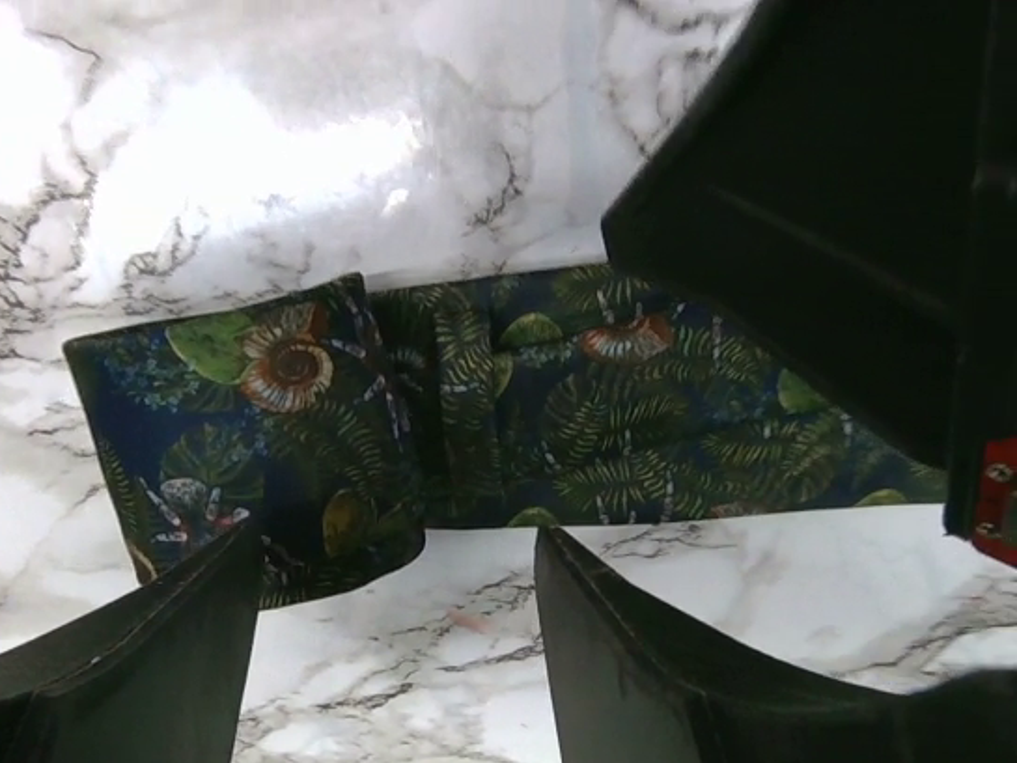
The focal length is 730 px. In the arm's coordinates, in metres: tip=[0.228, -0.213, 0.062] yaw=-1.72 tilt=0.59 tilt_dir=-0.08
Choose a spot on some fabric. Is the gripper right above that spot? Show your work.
Fabric: pixel (334, 416)
Going straight down, the gripper lands at: (397, 528)
Error right in the picture ≈ -0.012 m
Error up in the picture ≈ 0.026 m
Picture right, in the arm's axes = (cos(yaw), sin(yaw)) = (cos(-1.72), sin(-1.72)) = (-0.149, -0.989)
Picture up, in the arm's axes = (-sin(yaw), cos(yaw)) = (0.989, -0.149)
Move = error right × picture right + error up × picture up = -0.012 × (-0.149, -0.989) + 0.026 × (0.989, -0.149) = (0.028, 0.008) m
Goal = tip + move = (0.228, -0.213) + (0.028, 0.008) = (0.256, -0.205) m
Distance to move = √(0.028² + 0.008²) = 0.029 m
Lined up (within 0.02 m)? 0.029 ≥ 0.02, so no
